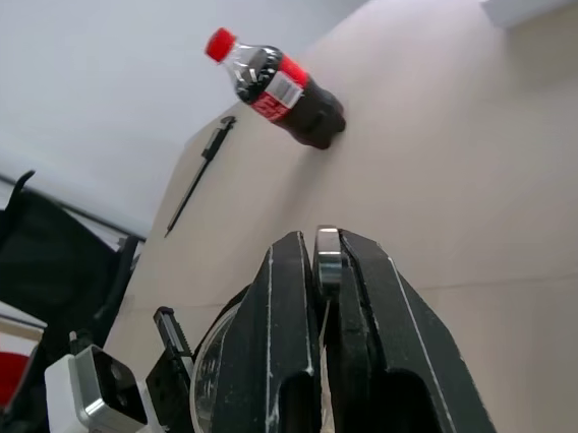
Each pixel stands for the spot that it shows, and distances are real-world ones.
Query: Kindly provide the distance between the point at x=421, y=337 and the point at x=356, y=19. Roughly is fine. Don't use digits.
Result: nineteen inches
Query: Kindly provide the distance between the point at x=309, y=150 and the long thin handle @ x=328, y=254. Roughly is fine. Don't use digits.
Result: fifteen inches
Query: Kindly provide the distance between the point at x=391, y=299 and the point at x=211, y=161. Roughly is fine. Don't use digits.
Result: twenty-five inches
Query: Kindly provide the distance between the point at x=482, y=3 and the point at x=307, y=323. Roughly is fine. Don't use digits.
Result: twelve inches
